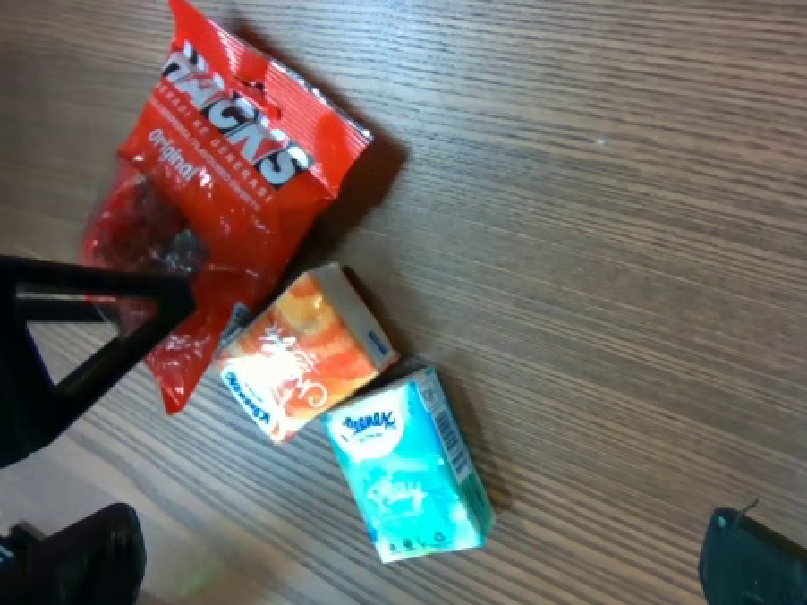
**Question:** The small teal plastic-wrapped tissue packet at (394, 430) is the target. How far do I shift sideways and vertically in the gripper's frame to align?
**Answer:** In gripper coordinates, pointing the fingers straight at the small teal plastic-wrapped tissue packet at (394, 430) calls for a shift of 1.2 centimetres to the left and 6.7 centimetres down.

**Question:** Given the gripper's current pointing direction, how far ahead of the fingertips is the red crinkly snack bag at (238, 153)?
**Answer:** About 17.7 centimetres.

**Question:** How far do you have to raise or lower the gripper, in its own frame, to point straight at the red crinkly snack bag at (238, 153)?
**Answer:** The up/down move of the end effector in its own frame that lines it up with the red crinkly snack bag at (238, 153) is 3.5 centimetres up.

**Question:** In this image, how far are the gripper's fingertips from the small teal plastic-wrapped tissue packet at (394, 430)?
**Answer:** I estimate 14.2 centimetres.

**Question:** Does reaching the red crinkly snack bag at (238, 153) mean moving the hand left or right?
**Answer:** It's left for the red crinkly snack bag at (238, 153).

